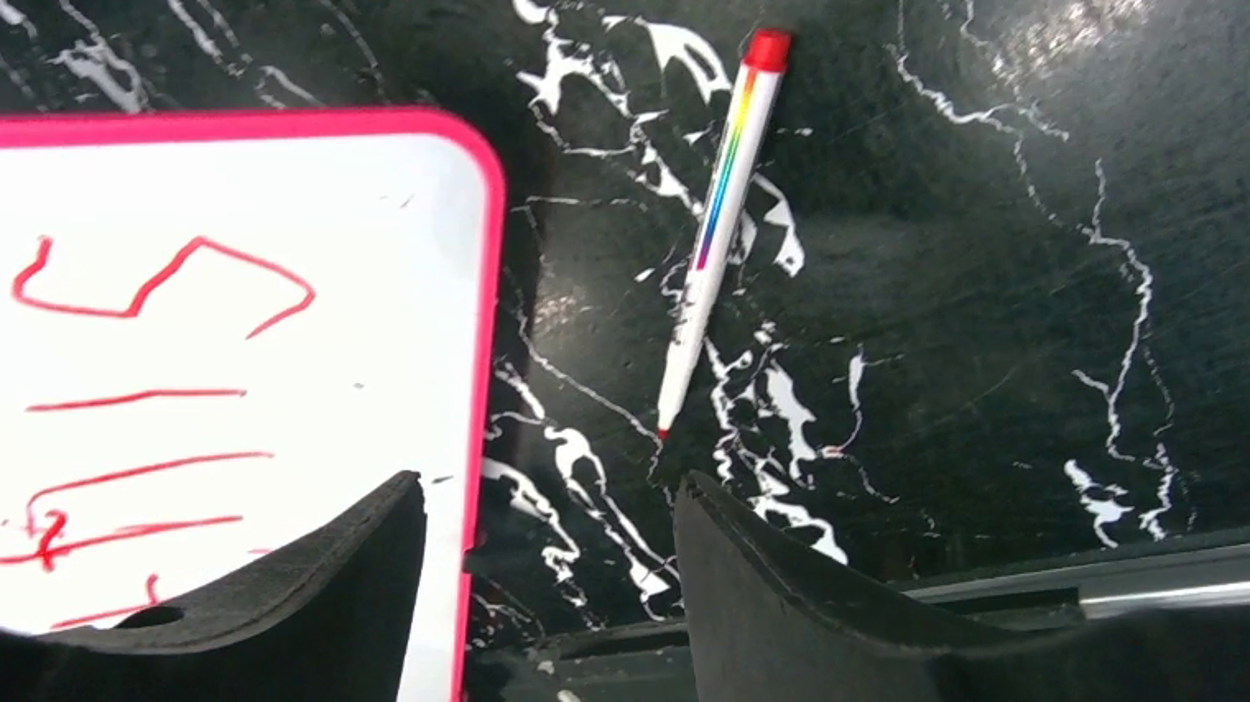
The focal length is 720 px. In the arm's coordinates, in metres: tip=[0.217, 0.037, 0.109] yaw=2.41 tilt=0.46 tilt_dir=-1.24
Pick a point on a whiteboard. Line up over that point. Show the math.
Whiteboard: pixel (175, 293)
Where the gripper would land: (655, 268)
Error right in the picture ≈ -0.107 m
Error up in the picture ≈ 0.011 m (as if seen from straight overhead; perspective puts the point's pixel below the landing spot)
Picture right, in the arm's axes = (cos(yaw), sin(yaw)) = (cos(2.41), sin(2.41)) = (-0.744, 0.668)
Picture up, in the arm's axes = (-sin(yaw), cos(yaw)) = (-0.668, -0.744)
Move = error right · picture right + error up · picture up = -0.107 · (-0.744, 0.668) + 0.011 · (-0.668, -0.744) = (0.072, -0.080) m
Goal = tip + move = (0.217, 0.037) + (0.072, -0.080) = (0.289, -0.043) m
Distance to move = √(0.072² + (-0.080)²) = 0.108 m
Lined up already (within 0.02 m)? 0.108 ≥ 0.02, so no
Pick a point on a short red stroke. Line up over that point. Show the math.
Short red stroke: pixel (199, 244)
Where the gripper would land: (655, 268)
Error right in the picture ≈ -0.099 m
Error up in the picture ≈ 0.024 m
Picture right, in the arm's axes = (cos(yaw), sin(yaw)) = (cos(2.41), sin(2.41)) = (-0.744, 0.668)
Picture up, in the arm's axes = (-sin(yaw), cos(yaw)) = (-0.668, -0.744)
Move = error right · picture right + error up · picture up = -0.099 · (-0.744, 0.668) + 0.024 · (-0.668, -0.744) = (0.058, -0.084) m
Goal = tip + move = (0.217, 0.037) + (0.058, -0.084) = (0.275, -0.047) m
Distance to move = √(0.058² + (-0.084)²) = 0.102 m
Lined up already (within 0.02 m)? 0.102 ≥ 0.02, so no
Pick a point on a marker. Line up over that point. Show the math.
Marker: pixel (767, 58)
Where the gripper would land: (655, 268)
Error right in the picture ≈ 0.023 m
Error up in the picture ≈ 0.064 m
Picture right, in the arm's axes = (cos(yaw), sin(yaw)) = (cos(2.41), sin(2.41)) = (-0.744, 0.668)
Picture up, in the arm's axes = (-sin(yaw), cos(yaw)) = (-0.668, -0.744)
Move = error right · picture right + error up · picture up = 0.023 · (-0.744, 0.668) + 0.064 · (-0.668, -0.744) = (-0.060, -0.032) m
Goal = tip + move = (0.217, 0.037) + (-0.060, -0.032) = (0.157, 0.005) m
Distance to move = √((-0.060)² + (-0.032)²) = 0.068 m
Lined up already (within 0.02 m)? 0.068 ≥ 0.02, so no
